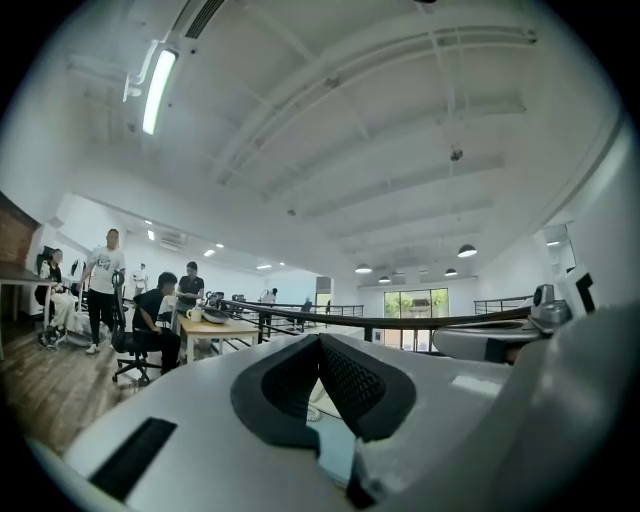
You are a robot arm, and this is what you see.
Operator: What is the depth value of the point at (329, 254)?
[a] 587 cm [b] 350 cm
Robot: a
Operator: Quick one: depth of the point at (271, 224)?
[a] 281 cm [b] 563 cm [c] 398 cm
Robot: c
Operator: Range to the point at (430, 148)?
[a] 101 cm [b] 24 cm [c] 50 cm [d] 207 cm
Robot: d
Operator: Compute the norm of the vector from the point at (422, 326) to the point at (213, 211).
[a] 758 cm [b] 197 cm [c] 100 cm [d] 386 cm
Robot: d
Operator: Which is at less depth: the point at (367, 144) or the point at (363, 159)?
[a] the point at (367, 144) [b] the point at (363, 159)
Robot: a
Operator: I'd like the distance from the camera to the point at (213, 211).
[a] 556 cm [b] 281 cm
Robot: b
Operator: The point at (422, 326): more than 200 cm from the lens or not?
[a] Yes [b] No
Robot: b
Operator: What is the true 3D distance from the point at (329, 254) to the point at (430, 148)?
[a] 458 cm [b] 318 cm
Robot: a
